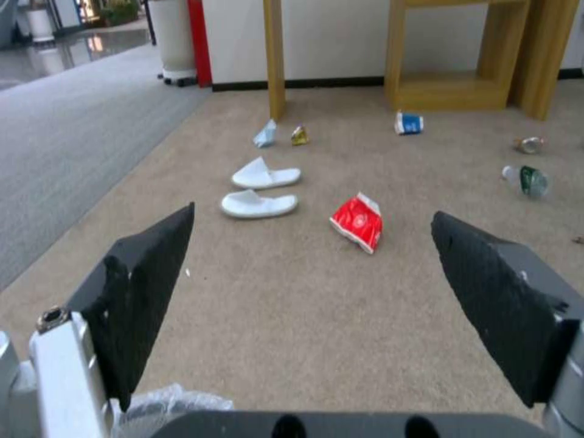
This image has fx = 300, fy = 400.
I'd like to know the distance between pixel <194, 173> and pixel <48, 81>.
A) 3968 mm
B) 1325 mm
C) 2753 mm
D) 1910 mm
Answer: C
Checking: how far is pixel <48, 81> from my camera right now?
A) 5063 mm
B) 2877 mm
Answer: B
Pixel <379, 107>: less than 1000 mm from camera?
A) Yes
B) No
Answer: B
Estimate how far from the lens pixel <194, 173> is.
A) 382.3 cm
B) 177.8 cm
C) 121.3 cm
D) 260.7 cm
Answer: C
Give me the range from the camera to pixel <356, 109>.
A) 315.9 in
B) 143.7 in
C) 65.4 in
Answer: C
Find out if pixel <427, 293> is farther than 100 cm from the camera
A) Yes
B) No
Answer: B
